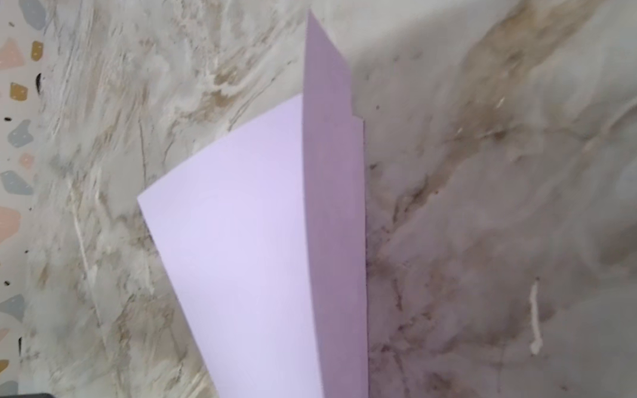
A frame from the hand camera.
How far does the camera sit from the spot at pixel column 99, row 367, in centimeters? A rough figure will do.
33 centimeters.
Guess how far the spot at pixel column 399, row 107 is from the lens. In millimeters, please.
148 millimeters.
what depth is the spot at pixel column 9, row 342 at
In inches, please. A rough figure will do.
23 inches.
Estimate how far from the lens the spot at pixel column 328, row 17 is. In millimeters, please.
181 millimeters.
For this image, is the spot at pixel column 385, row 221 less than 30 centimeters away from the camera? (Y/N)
Y.
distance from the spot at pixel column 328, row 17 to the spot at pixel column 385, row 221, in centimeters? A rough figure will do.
9 centimeters.
